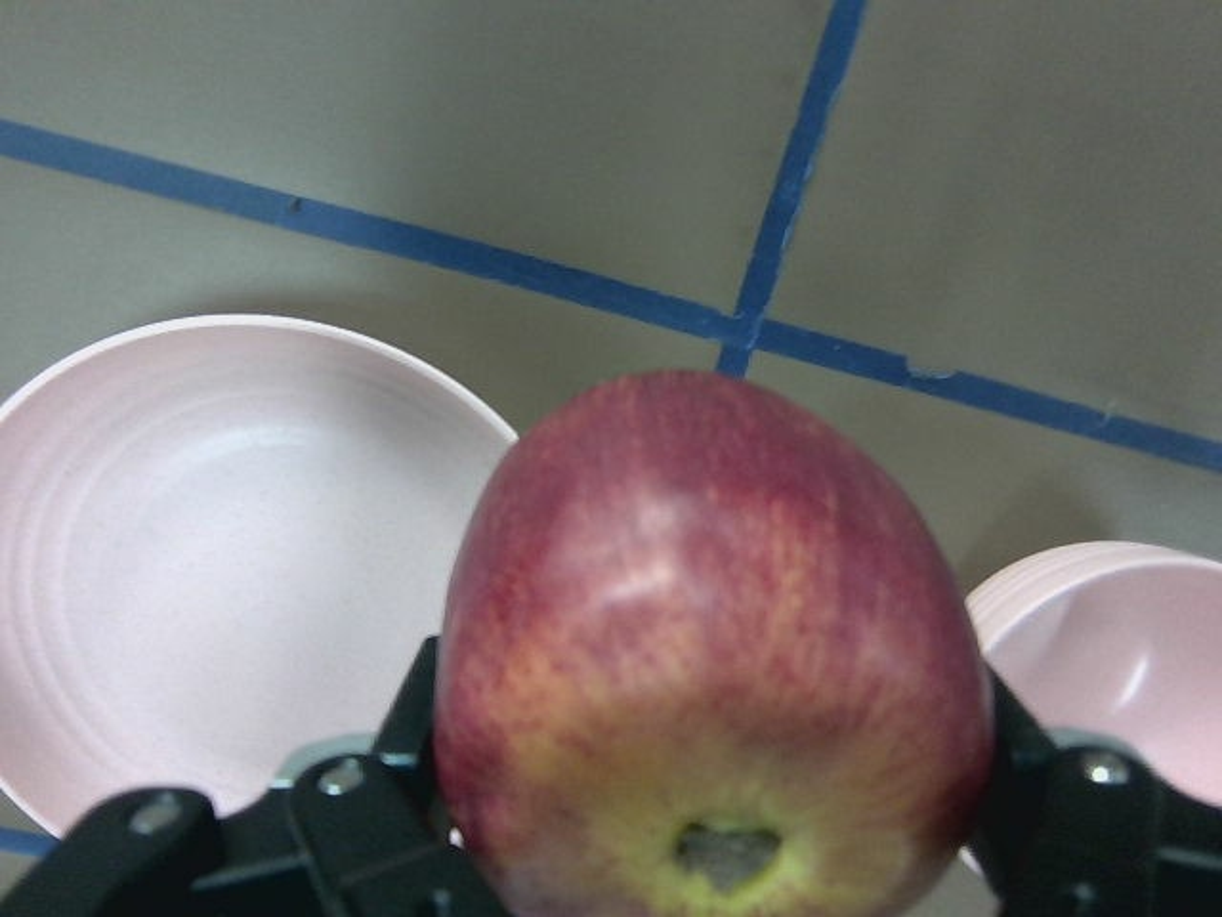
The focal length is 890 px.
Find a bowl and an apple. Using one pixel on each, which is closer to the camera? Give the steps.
Bowl: at (239, 495), depth ≈ 27.6 cm
Apple: at (715, 705), depth ≈ 9.1 cm
Depths: 9.1 < 27.6
Closer to the camera: apple
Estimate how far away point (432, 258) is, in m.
0.265
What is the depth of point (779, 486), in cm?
10.2
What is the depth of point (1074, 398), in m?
0.290
